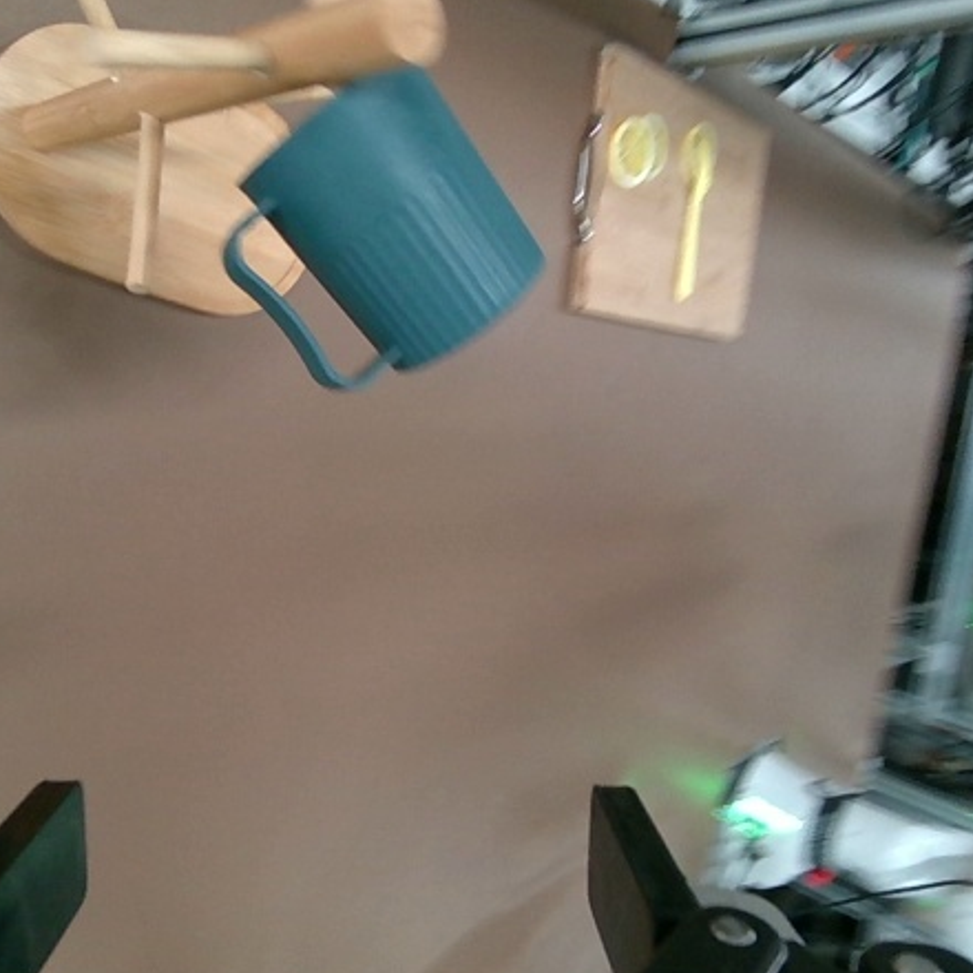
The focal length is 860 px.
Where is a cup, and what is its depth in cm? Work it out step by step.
Position in the image: (381, 193)
Edge pixels: (297, 128), (446, 353)
Size in pixels = sqrt((446 - 297)**2 + (353 - 128)**2) = 270 px
Real size ~ 9.3 cm
Depth = focal length * real size / size in pixels = 860 * 9.3 / 270 = 29.6 cm
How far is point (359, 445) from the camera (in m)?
0.656
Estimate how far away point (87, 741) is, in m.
0.540
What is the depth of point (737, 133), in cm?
93.9
